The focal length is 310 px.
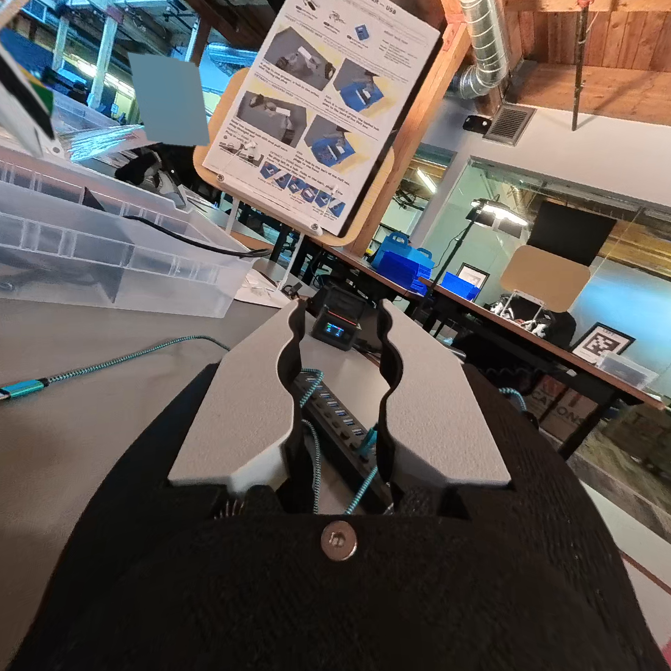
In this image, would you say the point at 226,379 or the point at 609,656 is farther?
the point at 226,379

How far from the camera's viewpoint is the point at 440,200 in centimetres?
393.8

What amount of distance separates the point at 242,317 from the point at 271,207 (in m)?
0.22

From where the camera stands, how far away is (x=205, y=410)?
8.0 centimetres

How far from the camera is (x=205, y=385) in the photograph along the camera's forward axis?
8.8 cm

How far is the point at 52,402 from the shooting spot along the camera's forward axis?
0.21 metres

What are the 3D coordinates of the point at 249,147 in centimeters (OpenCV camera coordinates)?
(-15.9, -34.8, 56.5)

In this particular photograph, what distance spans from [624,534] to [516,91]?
4560 mm

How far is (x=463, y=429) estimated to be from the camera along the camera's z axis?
73mm

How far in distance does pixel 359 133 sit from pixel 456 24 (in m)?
3.18

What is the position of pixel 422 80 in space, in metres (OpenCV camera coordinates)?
(0.167, -0.486, 0.569)

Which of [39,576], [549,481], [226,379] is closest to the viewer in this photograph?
[549,481]

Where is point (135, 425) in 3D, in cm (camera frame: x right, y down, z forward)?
(-14.0, 6.3, 21.9)

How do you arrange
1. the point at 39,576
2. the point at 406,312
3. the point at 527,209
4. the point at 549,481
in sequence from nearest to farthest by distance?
the point at 549,481
the point at 39,576
the point at 406,312
the point at 527,209

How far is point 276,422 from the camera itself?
0.251ft

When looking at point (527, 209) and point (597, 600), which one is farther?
point (527, 209)

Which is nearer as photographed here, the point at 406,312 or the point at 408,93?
the point at 408,93

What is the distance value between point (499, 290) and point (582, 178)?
1347mm

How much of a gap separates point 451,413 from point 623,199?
13.927 ft

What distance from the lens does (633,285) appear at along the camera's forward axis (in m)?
2.91

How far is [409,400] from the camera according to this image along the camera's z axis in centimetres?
8.2

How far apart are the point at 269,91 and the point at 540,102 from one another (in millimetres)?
4149

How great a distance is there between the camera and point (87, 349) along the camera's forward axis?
0.862 feet
